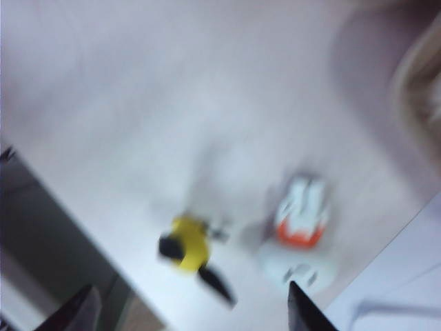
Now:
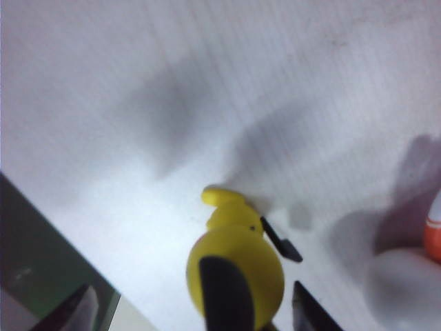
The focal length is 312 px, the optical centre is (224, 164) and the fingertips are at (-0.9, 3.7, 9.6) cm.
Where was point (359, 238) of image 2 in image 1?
[255, 235]
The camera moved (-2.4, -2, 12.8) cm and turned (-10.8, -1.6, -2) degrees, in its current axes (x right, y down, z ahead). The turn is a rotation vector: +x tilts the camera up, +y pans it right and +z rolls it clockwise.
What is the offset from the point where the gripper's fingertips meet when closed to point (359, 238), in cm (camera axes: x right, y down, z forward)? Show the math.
Same point in image 1: (255, 235)
Lens distortion: small
With the camera's turn undone = (255, 235) rotated by (10.8, 1.6, 2) degrees = (262, 176)
Disparity in x = 262 - 359 = -97 px
Pixels from centre = 262 - 224 = 38 px
Depth = (focal length * move right - pixels from centre * move ahead) / disparity = (312 * (-2.4) - 38 * 12.8) / (-97) = (-748.8 - 486.4) / (-97) = -1235.2 / (-97) = 12.7 cm
Right of the camera = (x - centre x) * depth / focal length = (359 - 224) * 12.7 / 312 = 5.5 cm
Down from the camera = (y - centre y) * depth / focal length = (238 - 164) * 12.7 / 312 = 3.0 cm
Offset = (right, down, depth) - fingertips = (5.5, 3.0, 12.7) - (-0.9, 3.7, 9.6) = (6.4, -0.7, 3.1) cm
Between the fingers? no
